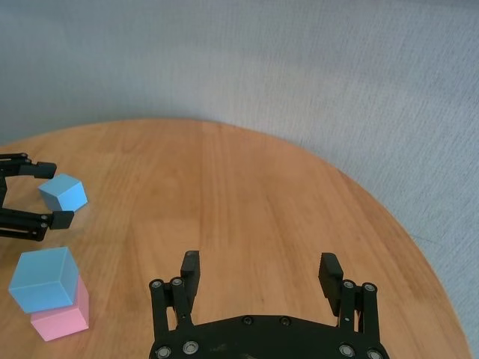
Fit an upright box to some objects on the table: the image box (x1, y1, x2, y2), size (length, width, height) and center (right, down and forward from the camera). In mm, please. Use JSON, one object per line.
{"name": "pink cube", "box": [31, 275, 89, 341], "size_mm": [40, 23, 30], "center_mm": [-126, 102, 219]}

